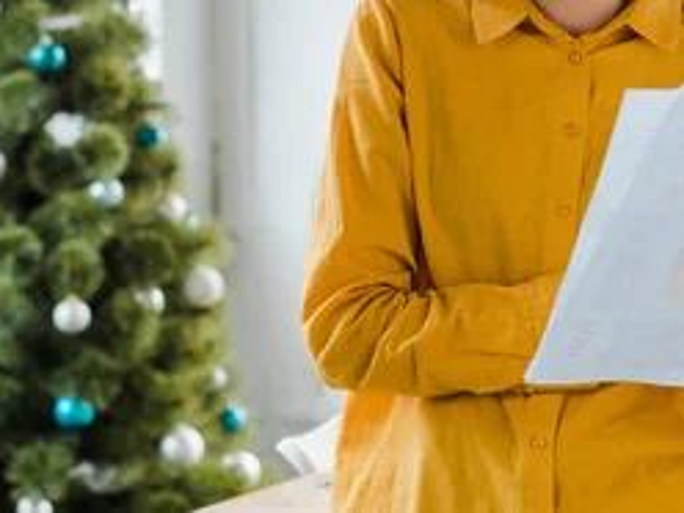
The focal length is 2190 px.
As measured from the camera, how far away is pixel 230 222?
4.72 meters

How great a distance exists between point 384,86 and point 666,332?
22 cm

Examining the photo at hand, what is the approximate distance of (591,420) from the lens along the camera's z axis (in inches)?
51.6

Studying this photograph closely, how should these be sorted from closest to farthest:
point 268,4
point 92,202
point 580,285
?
point 580,285 → point 92,202 → point 268,4

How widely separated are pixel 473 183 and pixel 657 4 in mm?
155

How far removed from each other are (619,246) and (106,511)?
229 centimetres

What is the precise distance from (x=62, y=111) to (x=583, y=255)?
218 cm

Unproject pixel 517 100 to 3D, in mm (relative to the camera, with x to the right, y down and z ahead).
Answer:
(106, -94, 1323)

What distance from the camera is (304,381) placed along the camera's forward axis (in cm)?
469

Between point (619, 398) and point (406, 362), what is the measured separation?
0.14 m

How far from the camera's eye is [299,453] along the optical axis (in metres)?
2.43

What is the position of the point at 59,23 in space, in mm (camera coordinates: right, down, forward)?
(-430, -354, 3315)

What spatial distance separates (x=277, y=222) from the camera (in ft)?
15.3

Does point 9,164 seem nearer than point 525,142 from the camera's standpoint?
No

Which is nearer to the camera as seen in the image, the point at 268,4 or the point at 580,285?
the point at 580,285

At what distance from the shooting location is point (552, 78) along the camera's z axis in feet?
4.34

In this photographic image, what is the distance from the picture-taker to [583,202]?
4.32 ft

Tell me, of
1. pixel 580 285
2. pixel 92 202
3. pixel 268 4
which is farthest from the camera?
pixel 268 4

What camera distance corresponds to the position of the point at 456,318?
4.15 feet

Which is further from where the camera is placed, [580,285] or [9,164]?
[9,164]

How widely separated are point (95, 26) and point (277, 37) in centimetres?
133

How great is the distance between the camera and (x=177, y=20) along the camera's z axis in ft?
14.9

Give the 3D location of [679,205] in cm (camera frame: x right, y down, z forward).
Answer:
(19, -3, 124)
